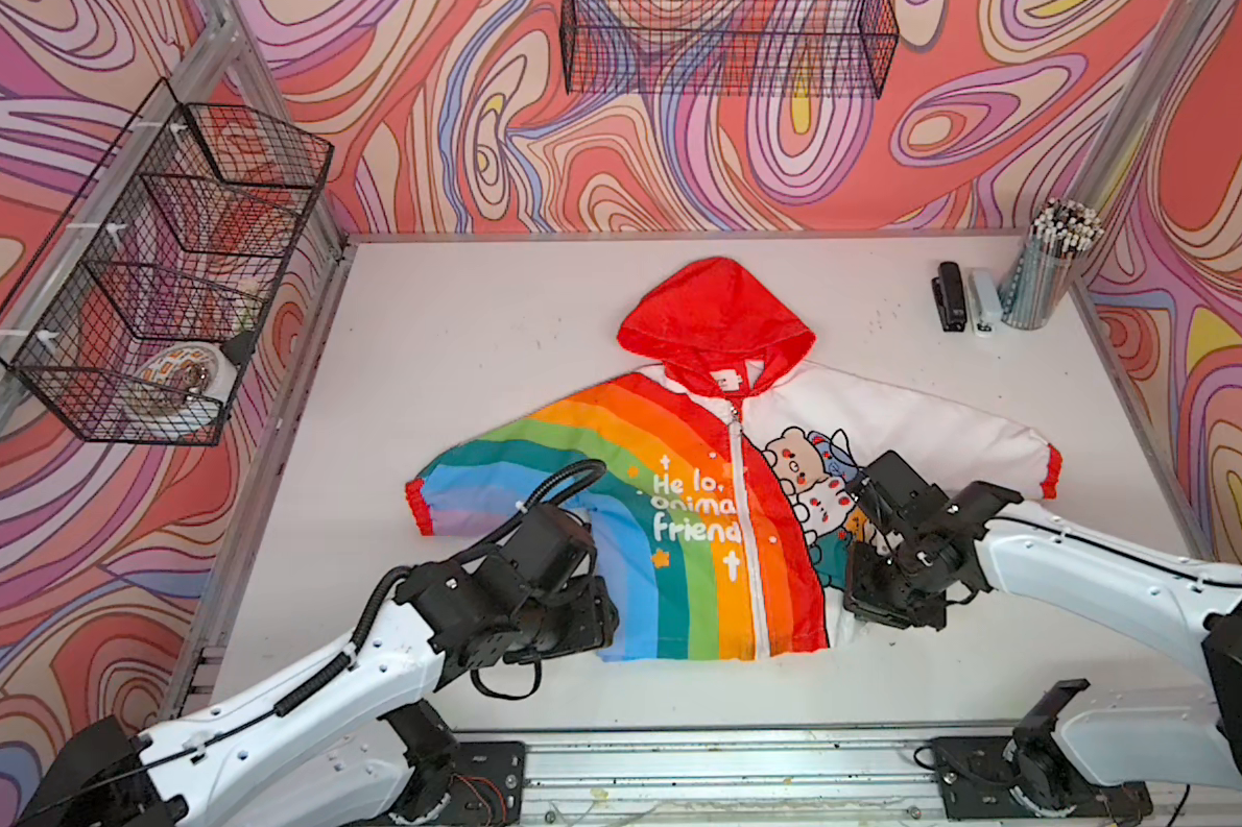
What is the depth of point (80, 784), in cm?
41.6
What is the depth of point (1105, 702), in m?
0.62
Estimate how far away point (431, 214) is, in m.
1.23
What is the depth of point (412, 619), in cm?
55.9
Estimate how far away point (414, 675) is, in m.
0.53
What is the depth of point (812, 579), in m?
0.86
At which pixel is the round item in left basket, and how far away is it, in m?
(187, 381), 0.720 m
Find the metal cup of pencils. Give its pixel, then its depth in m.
(1032, 281), 1.047 m
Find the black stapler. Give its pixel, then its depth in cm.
(948, 287), 111.4 cm
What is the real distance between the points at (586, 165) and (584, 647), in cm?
70.2
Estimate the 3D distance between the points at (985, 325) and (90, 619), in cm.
111.5
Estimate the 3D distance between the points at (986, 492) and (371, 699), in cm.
50.0
